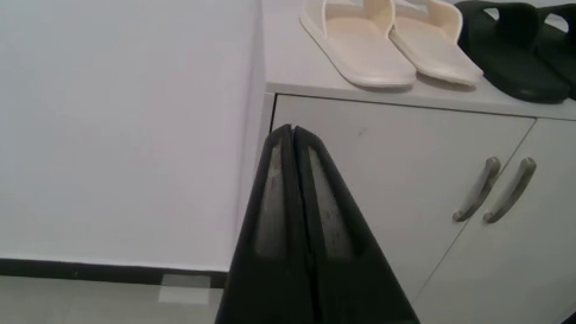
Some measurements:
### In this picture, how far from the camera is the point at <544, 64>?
45.6 centimeters

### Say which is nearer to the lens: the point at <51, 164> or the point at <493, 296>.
the point at <493, 296>

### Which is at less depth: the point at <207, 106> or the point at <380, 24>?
the point at <380, 24>

